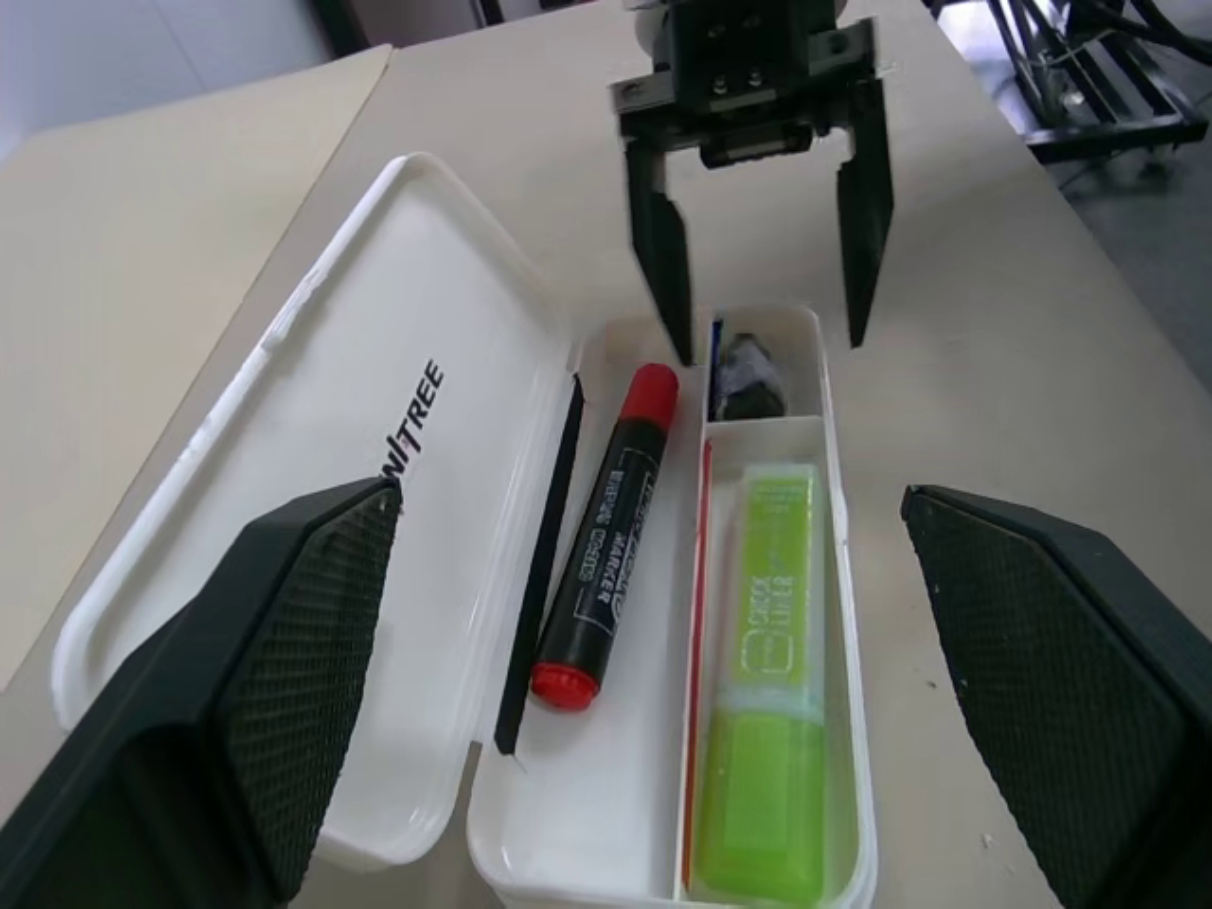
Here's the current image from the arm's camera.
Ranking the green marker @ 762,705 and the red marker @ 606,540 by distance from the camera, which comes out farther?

The red marker is more distant.

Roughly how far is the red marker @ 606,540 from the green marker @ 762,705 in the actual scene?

About 2.5 inches.

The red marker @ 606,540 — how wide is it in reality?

Roughly 0.7 inches.

